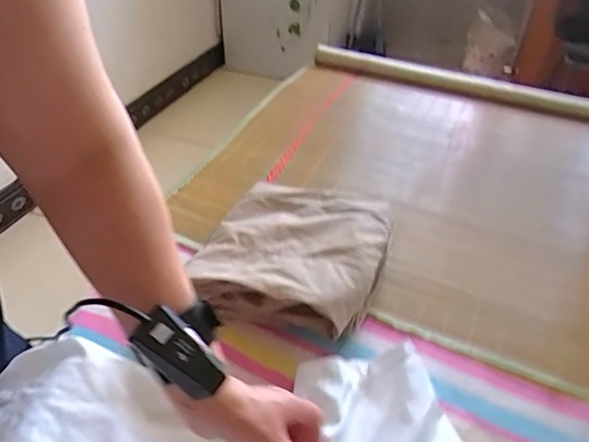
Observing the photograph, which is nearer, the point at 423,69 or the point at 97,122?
the point at 97,122

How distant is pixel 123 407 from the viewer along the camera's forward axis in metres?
0.52

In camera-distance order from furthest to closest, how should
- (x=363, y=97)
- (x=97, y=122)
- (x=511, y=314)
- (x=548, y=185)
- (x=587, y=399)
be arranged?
(x=363, y=97) → (x=548, y=185) → (x=511, y=314) → (x=587, y=399) → (x=97, y=122)

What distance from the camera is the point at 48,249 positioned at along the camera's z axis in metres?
0.71

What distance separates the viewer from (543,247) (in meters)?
0.75

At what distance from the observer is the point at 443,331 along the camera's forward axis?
638 mm

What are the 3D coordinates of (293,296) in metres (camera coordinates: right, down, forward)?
(-0.001, 0.089, 0.560)

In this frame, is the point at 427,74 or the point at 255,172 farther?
the point at 427,74

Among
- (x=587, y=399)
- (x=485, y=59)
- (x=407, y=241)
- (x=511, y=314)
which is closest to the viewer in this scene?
(x=587, y=399)

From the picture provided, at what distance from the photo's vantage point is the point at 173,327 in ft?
1.09

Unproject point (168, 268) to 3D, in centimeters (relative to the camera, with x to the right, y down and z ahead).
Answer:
(-9.5, 3.6, 35.8)

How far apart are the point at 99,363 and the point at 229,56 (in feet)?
6.45

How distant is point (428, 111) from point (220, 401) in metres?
0.91

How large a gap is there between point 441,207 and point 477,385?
34.1cm

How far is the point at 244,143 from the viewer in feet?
3.12

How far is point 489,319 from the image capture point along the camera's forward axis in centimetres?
66.2

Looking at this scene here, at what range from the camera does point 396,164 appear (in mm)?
939

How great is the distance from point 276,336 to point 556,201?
56.2 centimetres

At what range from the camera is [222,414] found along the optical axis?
382 mm

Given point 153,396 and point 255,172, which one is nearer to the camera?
point 153,396

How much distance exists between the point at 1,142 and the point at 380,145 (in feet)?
2.58

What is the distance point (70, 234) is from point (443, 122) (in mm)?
895

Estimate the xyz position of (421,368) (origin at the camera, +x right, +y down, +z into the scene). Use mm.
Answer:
(153, 178, 574)
